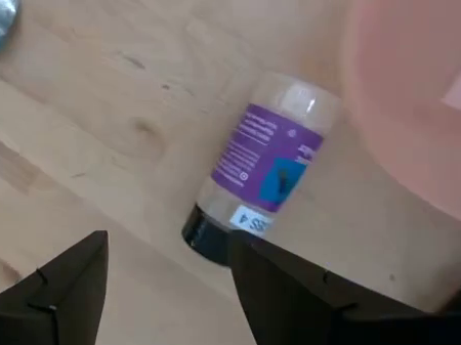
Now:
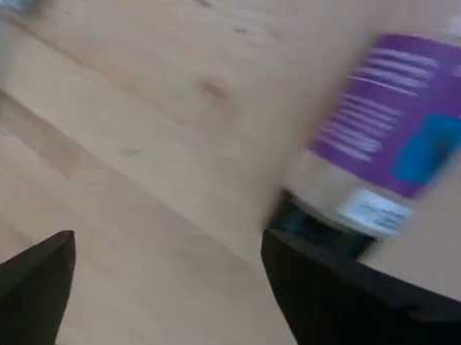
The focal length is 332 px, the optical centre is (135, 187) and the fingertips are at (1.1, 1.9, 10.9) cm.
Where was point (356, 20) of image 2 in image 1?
[239, 89]
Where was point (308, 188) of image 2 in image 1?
[210, 204]
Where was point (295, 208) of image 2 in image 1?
[202, 218]
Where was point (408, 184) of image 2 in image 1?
[268, 203]
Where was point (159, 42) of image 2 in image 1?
[103, 89]
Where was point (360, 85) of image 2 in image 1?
[239, 136]
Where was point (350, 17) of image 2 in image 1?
[236, 87]
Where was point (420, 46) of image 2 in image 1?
[269, 115]
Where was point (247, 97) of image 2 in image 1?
[171, 136]
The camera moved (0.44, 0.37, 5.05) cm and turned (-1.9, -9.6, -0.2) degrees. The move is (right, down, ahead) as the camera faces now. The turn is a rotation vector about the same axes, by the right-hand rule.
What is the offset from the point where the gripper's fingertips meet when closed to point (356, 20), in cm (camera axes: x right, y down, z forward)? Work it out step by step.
Same point in image 1: (239, 89)
Lens distortion: small
With the camera's turn undone = (239, 89) rotated by (1.9, 9.6, 0.2) degrees = (306, 70)
Disparity in x = 306 - 356 = -50 px
Pixels from centre = 306 - 135 = 171 px
Depth = (focal length * move right - pixels from centre * move ahead) / disparity = (332 * 0.44 - 171 * 5.05) / (-50) = (146.08 - 863.55) / (-50) = -717.47 / (-50) = 14.3 cm
Right of the camera = (x - centre x) * depth / focal length = (356 - 135) * 14.3 / 332 = 9.5 cm
Down from the camera = (y - centre y) * depth / focal length = (20 - 187) * 14.3 / 332 = -7.2 cm
Offset = (right, down, depth) - fingertips = (9.5, -7.2, 14.3) - (1.1, 1.9, 10.9) = (8.4, -9.1, 3.4) cm
Between the fingers? no
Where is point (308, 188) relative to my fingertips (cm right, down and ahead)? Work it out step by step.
Same point in image 1: (210, 204)
Lens distortion: small
With the camera's turn undone = (210, 204) rotated by (1.9, 9.6, 0.2) degrees = (271, 194)
Disparity in x = 271 - 308 = -37 px
Pixels from centre = 271 - 135 = 136 px
Depth = (focal length * move right - pixels from centre * move ahead) / disparity = (332 * 0.44 - 136 * 5.05) / (-37) = (146.08 - 686.8) / (-37) = -540.72 / (-37) = 14.6 cm
Right of the camera = (x - centre x) * depth / focal length = (308 - 135) * 14.6 / 332 = 7.6 cm
Down from the camera = (y - centre y) * depth / focal length = (188 - 187) * 14.6 / 332 = 0.0 cm
Offset = (right, down, depth) - fingertips = (7.6, 0.0, 14.6) - (1.1, 1.9, 10.9) = (6.5, -1.9, 3.7) cm
Between the fingers? no
